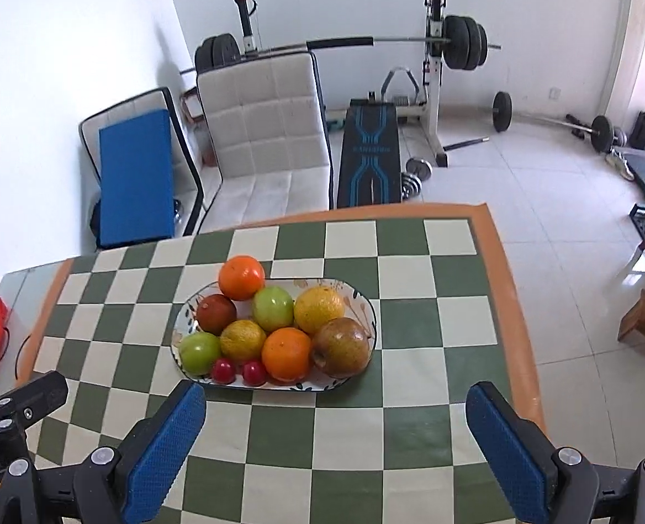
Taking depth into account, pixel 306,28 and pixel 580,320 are 2.12 m apart.
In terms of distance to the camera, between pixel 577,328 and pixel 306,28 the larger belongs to pixel 306,28.
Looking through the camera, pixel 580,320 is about 1.12 m away.
